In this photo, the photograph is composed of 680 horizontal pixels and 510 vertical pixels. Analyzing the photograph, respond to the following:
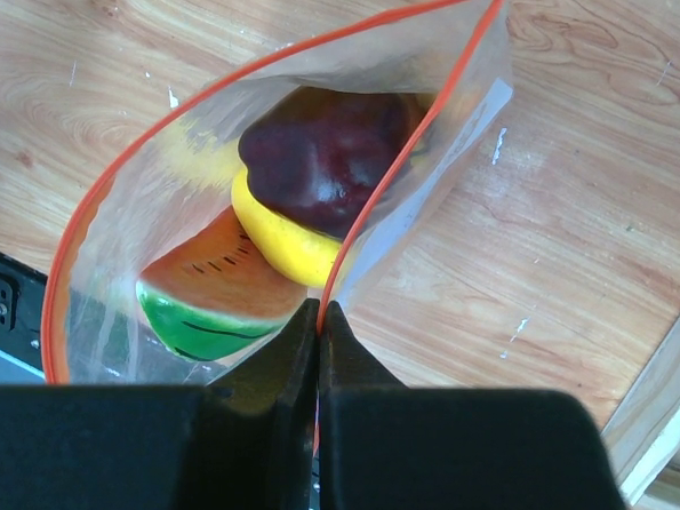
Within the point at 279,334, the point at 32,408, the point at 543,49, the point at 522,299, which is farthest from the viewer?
the point at 522,299

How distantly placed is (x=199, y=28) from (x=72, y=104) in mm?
140

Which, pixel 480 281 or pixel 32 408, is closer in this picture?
pixel 32 408

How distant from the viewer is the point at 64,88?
1.229 ft

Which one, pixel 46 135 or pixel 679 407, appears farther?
pixel 46 135

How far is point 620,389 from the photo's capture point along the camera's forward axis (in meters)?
0.356

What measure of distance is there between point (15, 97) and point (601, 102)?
0.471 metres

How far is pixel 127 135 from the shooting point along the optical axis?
37.8cm

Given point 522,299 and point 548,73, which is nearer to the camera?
point 548,73

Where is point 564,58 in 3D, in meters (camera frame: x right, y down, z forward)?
(0.144, -0.126, 0.282)

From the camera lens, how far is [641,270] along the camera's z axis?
0.319 m

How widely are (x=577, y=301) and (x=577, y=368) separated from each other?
0.201ft

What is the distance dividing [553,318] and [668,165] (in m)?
0.133

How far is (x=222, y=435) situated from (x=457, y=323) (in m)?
0.349

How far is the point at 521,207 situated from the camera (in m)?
0.322

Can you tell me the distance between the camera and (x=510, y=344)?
1.197 feet

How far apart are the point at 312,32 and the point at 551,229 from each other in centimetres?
22.2

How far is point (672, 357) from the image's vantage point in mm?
317

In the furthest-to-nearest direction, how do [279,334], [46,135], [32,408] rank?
[46,135]
[279,334]
[32,408]

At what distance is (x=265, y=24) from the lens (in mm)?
317

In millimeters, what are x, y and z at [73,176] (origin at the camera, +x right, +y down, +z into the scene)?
(-245, -72, 406)

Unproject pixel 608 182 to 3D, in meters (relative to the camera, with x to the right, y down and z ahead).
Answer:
(0.185, -0.050, 0.303)

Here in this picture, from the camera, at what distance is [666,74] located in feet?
0.894
